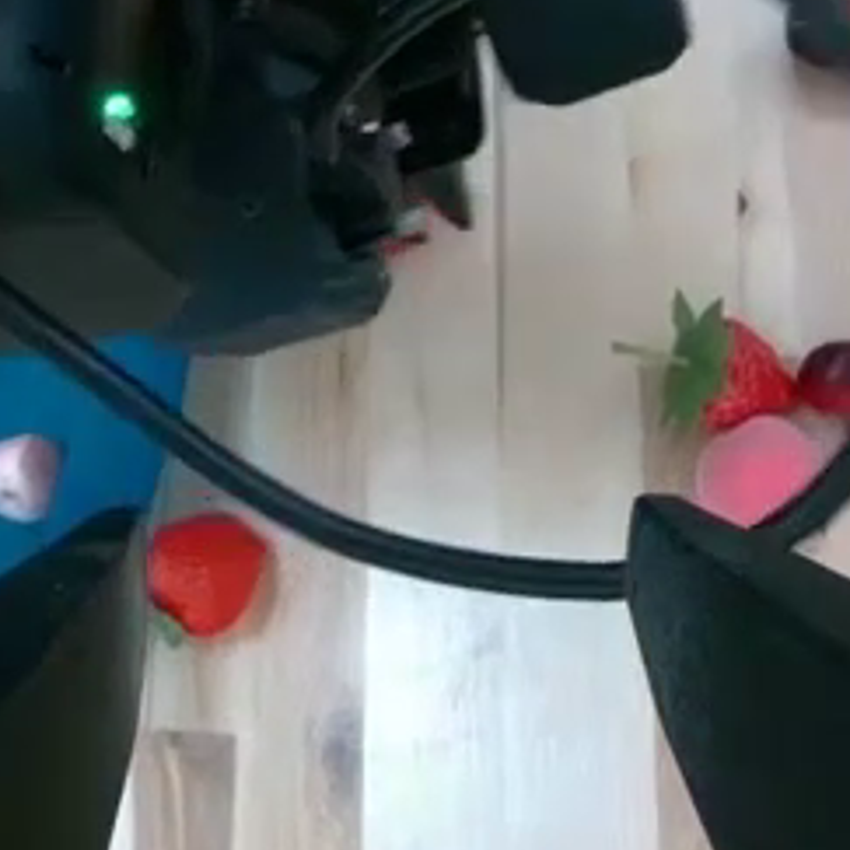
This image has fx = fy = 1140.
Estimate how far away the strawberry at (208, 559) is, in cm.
36.1
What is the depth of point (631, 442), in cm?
34.5
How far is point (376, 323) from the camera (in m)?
0.389
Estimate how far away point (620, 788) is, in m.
0.322
